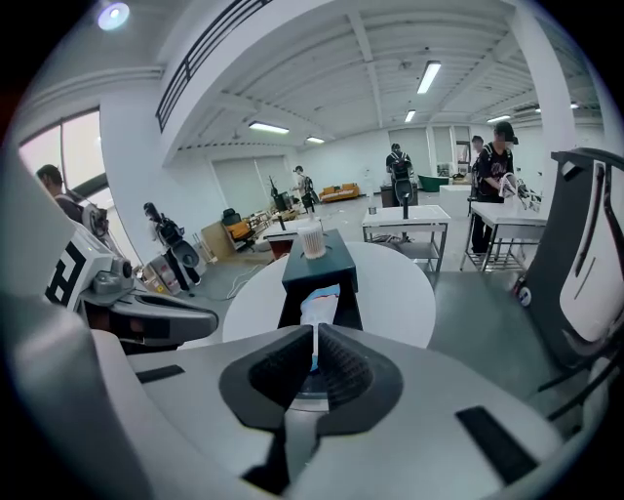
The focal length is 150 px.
Query: How much farther into the scene does point (414, 154) lie than the packet seen at (320, 305)?
Result: Roughly 14.0 feet.
Query: How much farther into the scene does point (237, 244) lie than point (370, 227)?
Result: Roughly 8.4 feet.
Query: How much farther into the scene does point (339, 174) lie than point (327, 302)?
Result: Roughly 18.1 feet.
